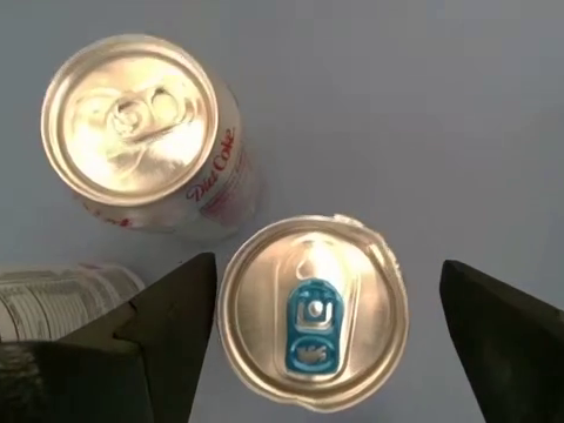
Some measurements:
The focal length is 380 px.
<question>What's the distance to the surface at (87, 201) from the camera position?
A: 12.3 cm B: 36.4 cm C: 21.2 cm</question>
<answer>A</answer>
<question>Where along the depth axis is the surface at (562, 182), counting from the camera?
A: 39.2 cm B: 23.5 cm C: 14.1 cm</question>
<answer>B</answer>
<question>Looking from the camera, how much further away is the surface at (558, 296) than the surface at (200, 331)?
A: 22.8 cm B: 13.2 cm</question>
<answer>B</answer>
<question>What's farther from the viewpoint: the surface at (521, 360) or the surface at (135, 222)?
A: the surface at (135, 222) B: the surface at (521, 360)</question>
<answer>A</answer>
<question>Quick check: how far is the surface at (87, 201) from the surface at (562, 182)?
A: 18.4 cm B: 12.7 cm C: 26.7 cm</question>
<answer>C</answer>
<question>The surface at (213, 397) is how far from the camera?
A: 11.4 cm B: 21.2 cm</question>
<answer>B</answer>
